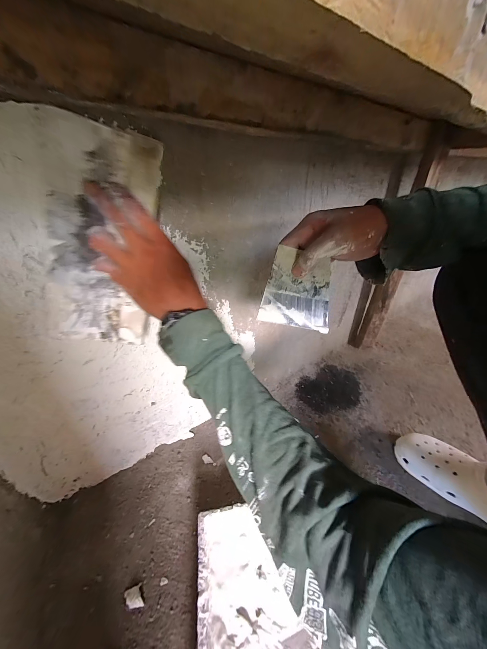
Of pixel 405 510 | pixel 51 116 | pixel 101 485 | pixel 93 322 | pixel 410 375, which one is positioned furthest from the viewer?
pixel 410 375

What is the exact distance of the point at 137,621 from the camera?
0.337 metres

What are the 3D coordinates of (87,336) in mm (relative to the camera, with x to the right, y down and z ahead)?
(-203, 15, 310)

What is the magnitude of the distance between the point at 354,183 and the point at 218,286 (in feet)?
1.298

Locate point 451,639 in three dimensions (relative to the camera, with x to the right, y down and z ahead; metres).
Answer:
(0.100, 0.152, 0.115)

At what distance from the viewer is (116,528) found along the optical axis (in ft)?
1.384

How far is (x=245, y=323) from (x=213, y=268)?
15.4cm

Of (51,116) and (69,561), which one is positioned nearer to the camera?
(51,116)

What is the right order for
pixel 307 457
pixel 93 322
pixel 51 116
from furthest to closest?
1. pixel 93 322
2. pixel 51 116
3. pixel 307 457

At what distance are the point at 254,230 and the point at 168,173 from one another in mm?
173

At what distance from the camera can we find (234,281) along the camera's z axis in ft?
1.497

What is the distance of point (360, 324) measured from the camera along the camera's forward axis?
812 millimetres

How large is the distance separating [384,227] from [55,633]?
0.654 meters

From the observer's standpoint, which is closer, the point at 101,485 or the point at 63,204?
the point at 63,204

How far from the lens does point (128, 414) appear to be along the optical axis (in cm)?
44.4

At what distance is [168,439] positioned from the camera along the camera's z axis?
0.536m

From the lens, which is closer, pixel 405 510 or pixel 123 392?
pixel 405 510

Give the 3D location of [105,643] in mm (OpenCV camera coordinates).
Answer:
(-183, 425, 317)

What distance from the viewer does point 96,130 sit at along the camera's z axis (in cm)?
25.1

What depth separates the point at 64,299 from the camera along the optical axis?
0.958 ft

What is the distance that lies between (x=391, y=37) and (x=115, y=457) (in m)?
0.634

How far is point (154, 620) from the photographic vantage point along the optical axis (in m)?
0.337

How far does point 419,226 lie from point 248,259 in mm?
268
